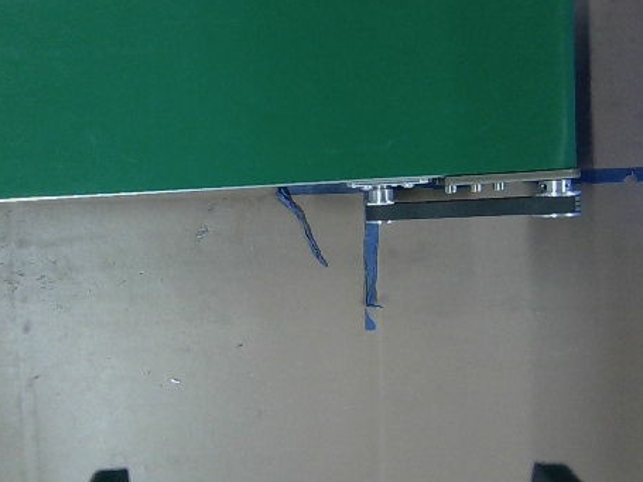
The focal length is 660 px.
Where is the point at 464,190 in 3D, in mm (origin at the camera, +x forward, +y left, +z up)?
(405, -86, 31)

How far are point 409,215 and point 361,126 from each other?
64 millimetres

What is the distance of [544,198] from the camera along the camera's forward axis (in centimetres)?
39.2

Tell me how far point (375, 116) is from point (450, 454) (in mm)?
252

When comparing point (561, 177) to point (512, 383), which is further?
point (512, 383)

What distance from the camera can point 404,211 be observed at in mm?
406

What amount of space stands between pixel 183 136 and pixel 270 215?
10.0 centimetres

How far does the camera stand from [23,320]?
45.5 centimetres

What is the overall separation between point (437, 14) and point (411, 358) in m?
0.231

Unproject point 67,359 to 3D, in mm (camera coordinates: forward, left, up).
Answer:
(459, 182, -85)

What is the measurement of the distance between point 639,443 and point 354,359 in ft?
0.701

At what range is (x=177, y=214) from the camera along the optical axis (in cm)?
45.4

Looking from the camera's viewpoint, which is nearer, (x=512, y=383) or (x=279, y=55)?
(x=279, y=55)

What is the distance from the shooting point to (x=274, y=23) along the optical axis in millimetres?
377

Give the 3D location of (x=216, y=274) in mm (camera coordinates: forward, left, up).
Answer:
(459, 74, -24)

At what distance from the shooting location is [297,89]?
0.381 m

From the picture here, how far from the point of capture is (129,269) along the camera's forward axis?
1.495 feet

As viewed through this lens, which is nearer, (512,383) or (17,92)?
(17,92)

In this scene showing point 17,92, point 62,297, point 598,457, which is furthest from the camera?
point 598,457

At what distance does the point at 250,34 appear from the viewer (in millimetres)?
377

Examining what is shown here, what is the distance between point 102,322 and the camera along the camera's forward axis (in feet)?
1.503

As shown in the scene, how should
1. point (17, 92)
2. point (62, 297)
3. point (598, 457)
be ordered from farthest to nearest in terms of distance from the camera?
point (598, 457), point (62, 297), point (17, 92)
